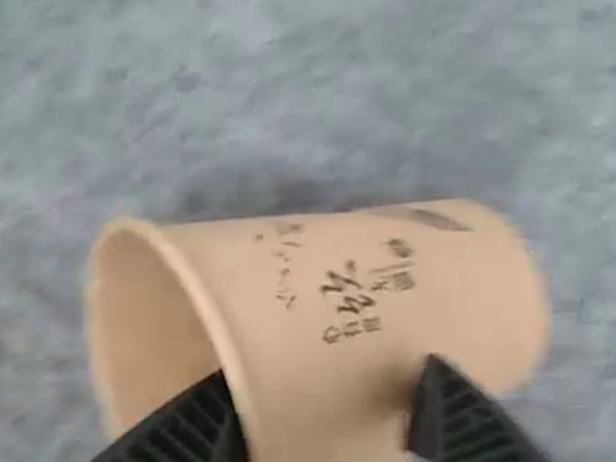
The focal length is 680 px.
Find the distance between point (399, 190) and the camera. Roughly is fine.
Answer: It's roughly 20 centimeters from the lens.
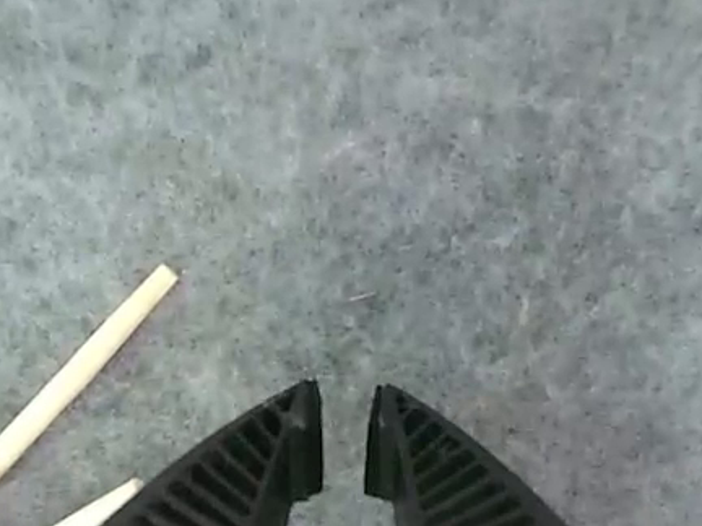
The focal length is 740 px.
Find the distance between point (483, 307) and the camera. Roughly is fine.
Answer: It's roughly 14 centimeters from the lens.
